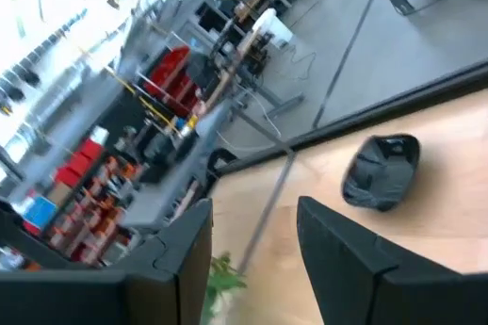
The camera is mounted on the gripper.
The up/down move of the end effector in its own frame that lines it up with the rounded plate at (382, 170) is 0.063 m down.
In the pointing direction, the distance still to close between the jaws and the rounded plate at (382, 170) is 0.182 m.
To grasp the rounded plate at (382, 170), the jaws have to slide right.
